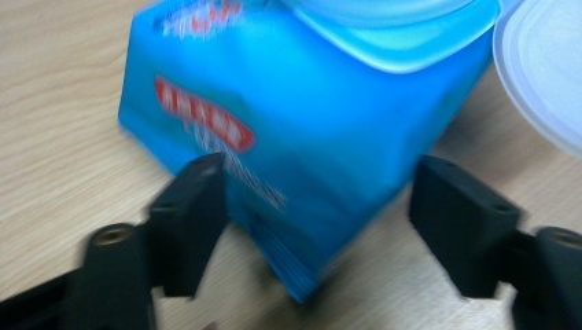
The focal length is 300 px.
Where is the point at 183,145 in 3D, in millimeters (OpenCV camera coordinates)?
(-44, -8, 123)

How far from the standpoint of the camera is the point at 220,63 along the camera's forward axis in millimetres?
100

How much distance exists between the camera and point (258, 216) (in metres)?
0.11

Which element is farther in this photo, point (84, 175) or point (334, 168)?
point (84, 175)

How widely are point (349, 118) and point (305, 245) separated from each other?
46 mm

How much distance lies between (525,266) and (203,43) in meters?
0.11

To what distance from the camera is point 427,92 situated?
0.10 m

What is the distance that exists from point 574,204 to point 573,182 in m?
0.01

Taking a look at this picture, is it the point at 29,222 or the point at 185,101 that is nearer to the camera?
the point at 185,101

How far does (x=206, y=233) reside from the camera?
81 millimetres

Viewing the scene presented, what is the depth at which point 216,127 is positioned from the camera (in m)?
0.10

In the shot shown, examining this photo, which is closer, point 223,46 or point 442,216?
point 442,216

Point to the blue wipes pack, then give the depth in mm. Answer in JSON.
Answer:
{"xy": [309, 129], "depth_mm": 91}

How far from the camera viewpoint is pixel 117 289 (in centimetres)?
5.1

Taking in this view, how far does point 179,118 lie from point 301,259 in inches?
2.79

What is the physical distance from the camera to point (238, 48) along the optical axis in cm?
11.2

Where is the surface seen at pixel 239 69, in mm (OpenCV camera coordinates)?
(-17, -32, 99)

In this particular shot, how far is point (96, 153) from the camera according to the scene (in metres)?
0.15
